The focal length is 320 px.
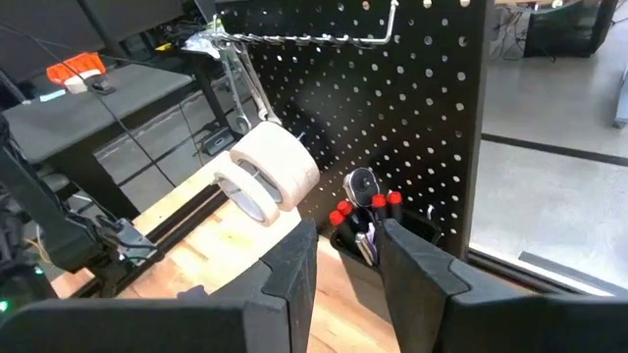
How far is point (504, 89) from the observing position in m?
2.42

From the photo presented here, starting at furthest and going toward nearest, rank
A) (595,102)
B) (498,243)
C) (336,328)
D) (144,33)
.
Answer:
(144,33), (595,102), (498,243), (336,328)

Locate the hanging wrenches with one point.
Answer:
(231, 76)

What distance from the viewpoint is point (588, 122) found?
192.8 centimetres

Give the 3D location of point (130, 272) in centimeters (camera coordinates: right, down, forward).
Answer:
(-39.2, 19.8, 65.4)

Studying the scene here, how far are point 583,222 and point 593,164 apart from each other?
17.58 inches

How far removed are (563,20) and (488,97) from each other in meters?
0.89

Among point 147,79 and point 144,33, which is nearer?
point 147,79

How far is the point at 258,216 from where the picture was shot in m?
0.43

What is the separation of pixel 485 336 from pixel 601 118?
8.401ft

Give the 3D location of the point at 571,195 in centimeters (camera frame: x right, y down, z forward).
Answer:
(124.5, 9.3, 155.1)

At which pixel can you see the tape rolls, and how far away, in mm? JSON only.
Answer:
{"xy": [269, 172], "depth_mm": 376}

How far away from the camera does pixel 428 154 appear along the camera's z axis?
0.977ft

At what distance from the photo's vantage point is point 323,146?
409 mm

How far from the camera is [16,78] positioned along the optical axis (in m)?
2.20

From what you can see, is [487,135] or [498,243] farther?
[487,135]

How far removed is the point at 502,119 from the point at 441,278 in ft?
8.06

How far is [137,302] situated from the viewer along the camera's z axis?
3.5cm

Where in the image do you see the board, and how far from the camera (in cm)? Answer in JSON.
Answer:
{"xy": [432, 119], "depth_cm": 27.1}

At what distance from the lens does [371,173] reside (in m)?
0.36

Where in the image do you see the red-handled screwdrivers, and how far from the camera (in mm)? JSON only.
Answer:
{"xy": [380, 201], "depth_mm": 342}
